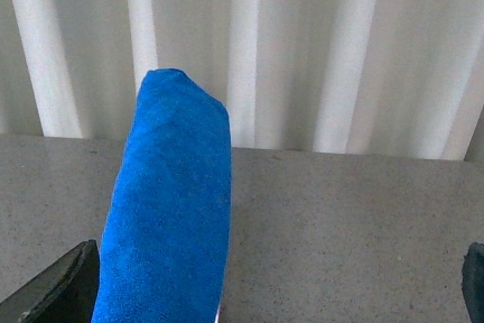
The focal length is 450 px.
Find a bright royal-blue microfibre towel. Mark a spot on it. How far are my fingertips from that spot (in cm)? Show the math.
Where the fingertips would meet: at (275, 260), depth: about 10.2 cm
Bright royal-blue microfibre towel: at (165, 238), depth: about 30.4 cm
Forward = object depth - fingertip depth = 30.4 - 10.2 = 20.2 cm
Right of the fingertips: about -5.7 cm
Down from the fingertips: about 2.8 cm
Distance = sqrt(forward^2 + right^2 + down^2) = sqrt(20.2^2 + (-5.7)^2 + 2.8^2) = 21.2 cm
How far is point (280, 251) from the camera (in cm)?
51.4
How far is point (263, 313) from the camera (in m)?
0.44
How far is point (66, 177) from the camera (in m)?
0.63
